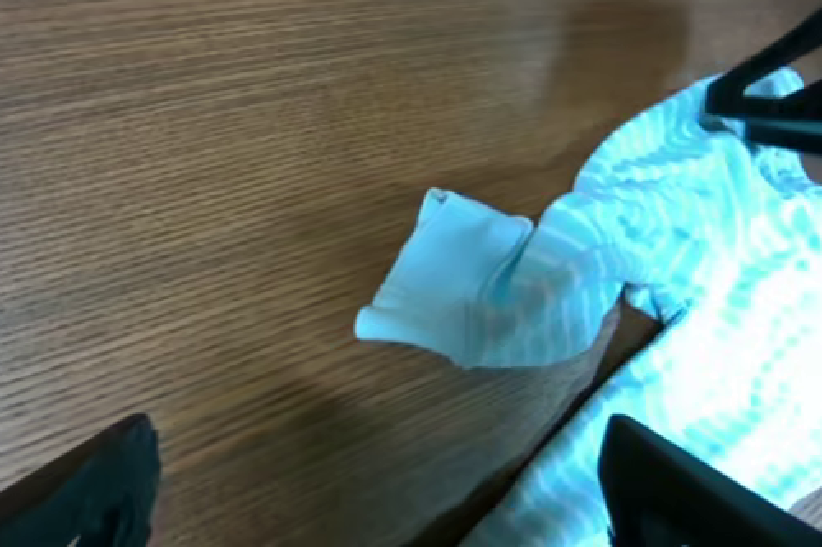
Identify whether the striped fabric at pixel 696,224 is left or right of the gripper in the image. right
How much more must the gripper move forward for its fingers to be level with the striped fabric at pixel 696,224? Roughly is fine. approx. 14 centimetres
